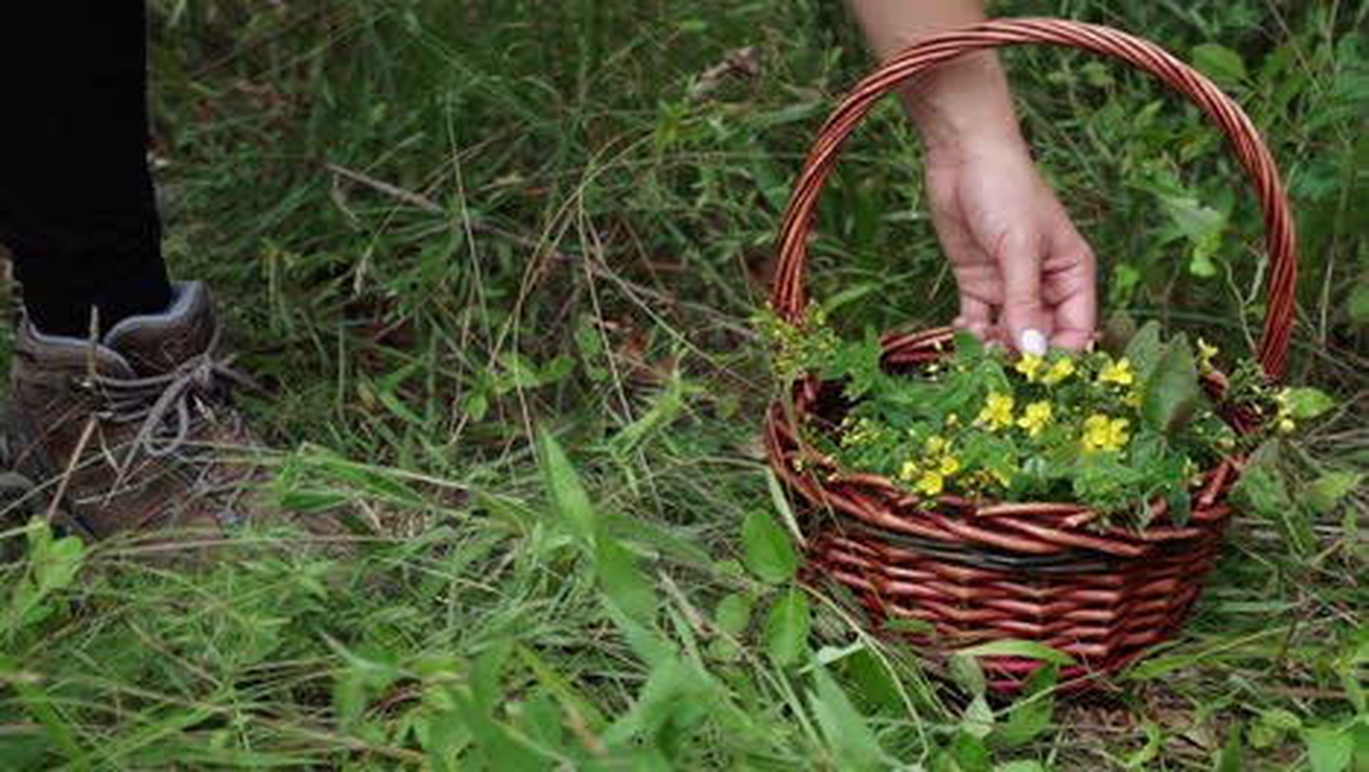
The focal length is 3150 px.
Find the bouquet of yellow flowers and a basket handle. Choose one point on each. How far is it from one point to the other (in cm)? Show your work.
Bouquet of yellow flowers: pixel (1036, 416), depth ≈ 177.0 cm
Basket handle: pixel (1083, 42), depth ≈ 180.1 cm
Offset in the image plane ≈ 21.6 cm
Depth offset = 180.1 - 177.0 = 3.1 cm
Total distance = sqrt(offset in the image plane^2 + depth offset^2) = sqrt(21.6^2 + 3.1^2) = 21.8 cm
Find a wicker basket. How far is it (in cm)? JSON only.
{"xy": [1013, 536], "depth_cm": 171.5}
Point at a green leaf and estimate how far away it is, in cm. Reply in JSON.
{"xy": [566, 489], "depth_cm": 162.6}
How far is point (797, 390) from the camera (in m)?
1.906
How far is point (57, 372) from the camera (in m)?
2.043
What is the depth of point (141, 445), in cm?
202.6
